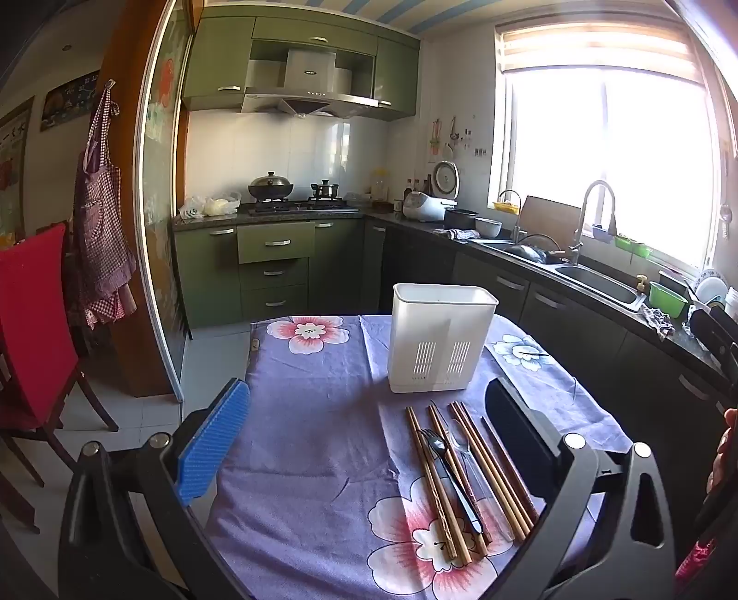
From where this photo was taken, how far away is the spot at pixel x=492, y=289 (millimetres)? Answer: 1054 mm
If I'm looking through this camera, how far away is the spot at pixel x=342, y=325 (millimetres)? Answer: 608 mm
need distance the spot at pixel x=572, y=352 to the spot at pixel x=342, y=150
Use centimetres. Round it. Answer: 224 cm
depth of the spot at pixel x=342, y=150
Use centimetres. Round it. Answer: 219 cm
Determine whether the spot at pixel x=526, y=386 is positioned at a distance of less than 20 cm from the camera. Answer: Nope
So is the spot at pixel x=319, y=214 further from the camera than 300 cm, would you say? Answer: Nope
